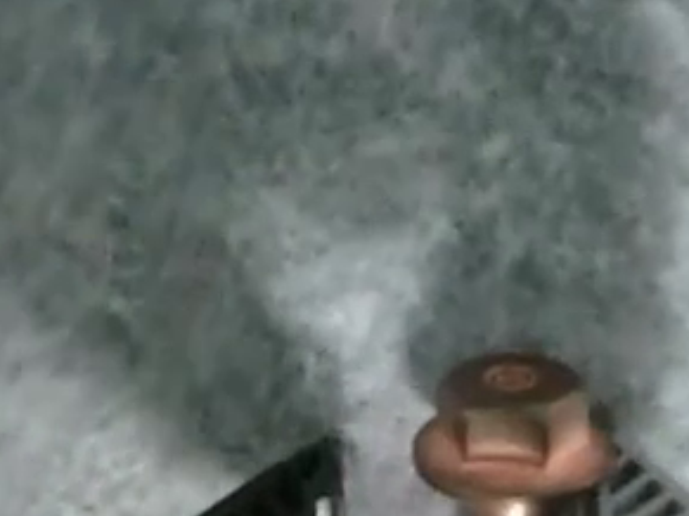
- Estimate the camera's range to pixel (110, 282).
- roughly 13.4 cm
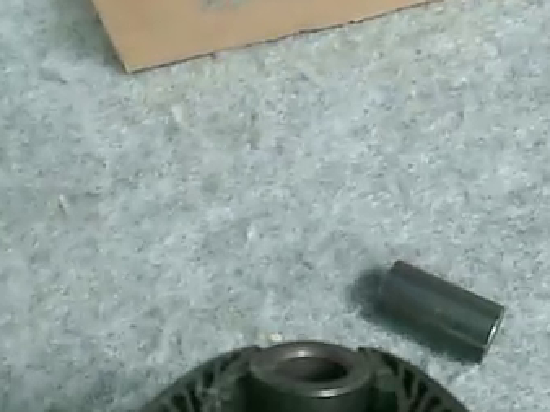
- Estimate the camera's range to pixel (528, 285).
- roughly 21.0 cm
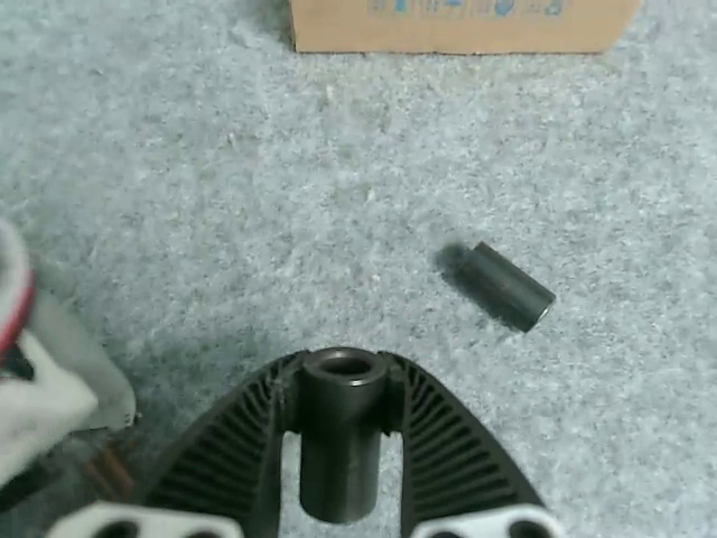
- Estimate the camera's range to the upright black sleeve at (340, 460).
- roughly 11.4 cm
